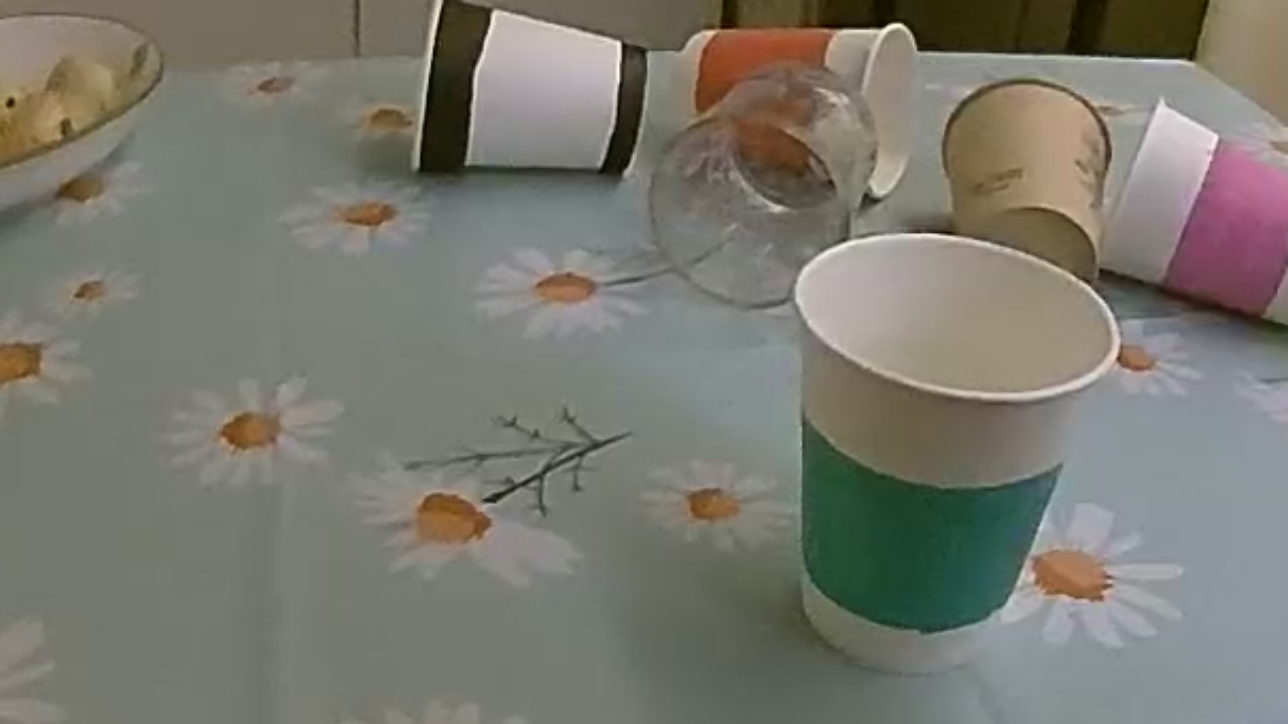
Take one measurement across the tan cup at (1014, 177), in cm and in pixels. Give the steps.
Physical size ~ 6.4 cm
Endpoints: (942, 171), (1107, 185)
Size in pixels = sqrt((1107 - 942)**2 + (185 - 171)**2) = 166 px
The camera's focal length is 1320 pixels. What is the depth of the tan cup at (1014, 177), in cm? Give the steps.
Depth = focal length * physical size / size in pixels = 1320 * 6.4 / 166 = 50.9 cm
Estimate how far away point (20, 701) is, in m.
0.267
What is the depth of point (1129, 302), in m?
0.516
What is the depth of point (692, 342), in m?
0.447
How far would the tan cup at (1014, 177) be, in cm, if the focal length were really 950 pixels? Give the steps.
Depth = focal length * physical size / size in pixels = 950 * 6.4 / 166 = 36.6 cm
